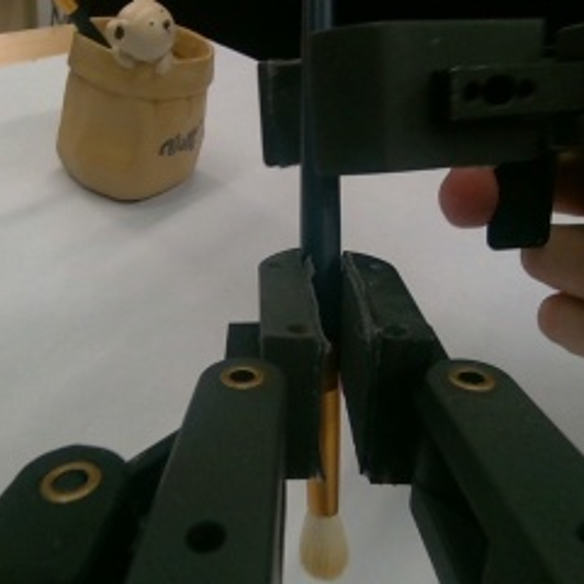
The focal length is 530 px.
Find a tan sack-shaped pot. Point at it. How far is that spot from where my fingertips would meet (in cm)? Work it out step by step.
Where the fingertips would meet: at (314, 327), depth ≈ 11.4 cm
Tan sack-shaped pot: at (132, 130), depth ≈ 26.9 cm
Forward = object depth − fingertip depth = 26.9 − 11.4 = 15.5 cm
Right of the fingertips ≈ -7.9 cm
Down from the fingertips ≈ -9.0 cm
Straight-line distance = √(forward² + right² + down²) = √(15.5² + (-7.9)² + (-9.0)²) = 19.6 cm
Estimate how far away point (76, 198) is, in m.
0.288
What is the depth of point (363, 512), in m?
0.189
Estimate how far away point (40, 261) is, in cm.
24.5
